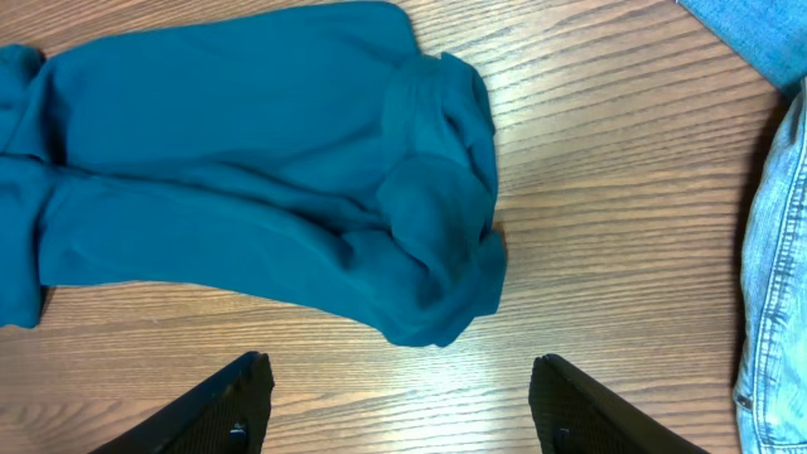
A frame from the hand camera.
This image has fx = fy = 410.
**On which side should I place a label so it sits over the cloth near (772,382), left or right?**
Right.

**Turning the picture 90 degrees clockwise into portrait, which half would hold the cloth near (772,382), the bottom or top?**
Bottom.

